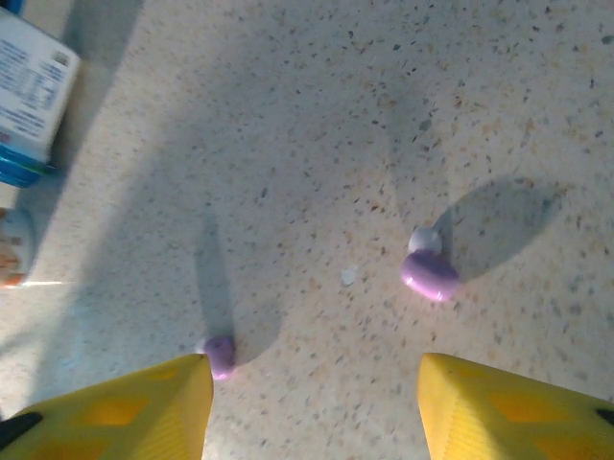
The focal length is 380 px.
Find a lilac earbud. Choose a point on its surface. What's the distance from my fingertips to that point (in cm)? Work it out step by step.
Where the fingertips would meet: pixel (313, 373), depth ≈ 9.3 cm
Lilac earbud: pixel (427, 272), depth ≈ 13.5 cm
Forward = object depth − fingertip depth = 13.5 − 9.3 = 4.2 cm
Right of the fingertips ≈ 4.2 cm
Down from the fingertips ≈ -2.1 cm
Total distance = √(forward² + right² + down²) = √(4.2² + 4.2² + (-2.1)²) = 6.3 cm
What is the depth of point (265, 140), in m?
0.198
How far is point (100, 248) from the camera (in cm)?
27.5
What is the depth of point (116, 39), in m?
0.285
